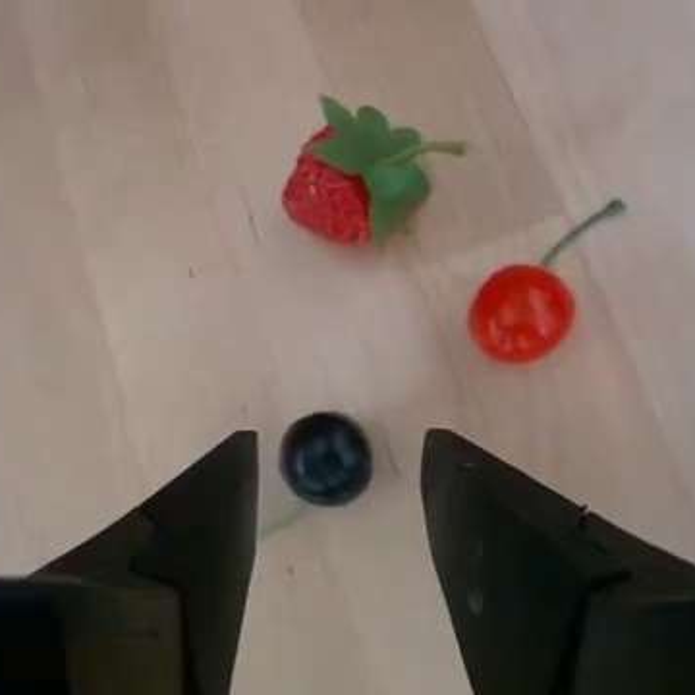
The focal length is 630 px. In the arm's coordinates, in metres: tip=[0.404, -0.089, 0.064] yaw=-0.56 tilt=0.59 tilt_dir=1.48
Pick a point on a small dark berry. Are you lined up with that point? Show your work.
Small dark berry: at (327, 458)
Spot straight below the gripper: (393, 462)
Error right in the picture ≈ -0.014 m
Error up in the picture ≈ 0.002 m
Picture right, in the arm's axes = (cos(yaw), sin(yaw)) = (cos(-0.56), sin(-0.56)) = (0.847, -0.531)
Picture up, in the arm's axes = (-sin(yaw), cos(yaw)) = (0.531, 0.847)
Move = error right · picture right + error up · picture up = -0.014 · (0.847, -0.531) + 0.002 · (0.531, 0.847) = (-0.011, 0.009) m
Goal = tip + move = (0.404, -0.089) + (-0.011, 0.009) = (0.393, -0.080) m
Length of the move = √((-0.011)² + 0.009²) = 0.014 m
Lined up (within 0.02 m)? 0.014 < 0.02, so yes
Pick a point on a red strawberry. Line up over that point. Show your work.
Red strawberry: at (348, 182)
Spot straight below the gripper: (393, 462)
Error right in the picture ≈ -0.006 m
Error up in the picture ≈ 0.068 m
Picture right, in the arm's axes = (cos(yaw), sin(yaw)) = (cos(-0.56), sin(-0.56)) = (0.847, -0.531)
Picture up, in the arm's axes = (-sin(yaw), cos(yaw)) = (0.531, 0.847)
Move = error right · picture right + error up · picture up = -0.006 · (0.847, -0.531) + 0.068 · (0.531, 0.847) = (0.031, 0.061) m
Goal = tip + move = (0.404, -0.089) + (0.031, 0.061) = (0.435, -0.028) m
Length of the move = √(0.031² + 0.061²) = 0.068 m
Lined up already (within 0.02 m)? 0.068 ≥ 0.02, so no
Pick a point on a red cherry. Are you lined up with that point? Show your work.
Red cherry: at (522, 315)
Spot straight below the gripper: (393, 462)
Error right in the picture ≈ 0.033 m
Error up in the picture ≈ 0.034 m
Picture right, in the arm's axes = (cos(yaw), sin(yaw)) = (cos(-0.56), sin(-0.56)) = (0.847, -0.531)
Picture up, in the arm's axes = (-sin(yaw), cos(yaw)) = (0.531, 0.847)
Move = error right · picture right + error up · picture up = 0.033 · (0.847, -0.531) + 0.034 · (0.531, 0.847) = (0.046, 0.011) m
Goal = tip + move = (0.404, -0.089) + (0.046, 0.011) = (0.450, -0.078) m
Length of the move = √(0.046² + 0.011²) = 0.047 m
Lined up (within 0.02 m)? 0.047 ≥ 0.02, so no
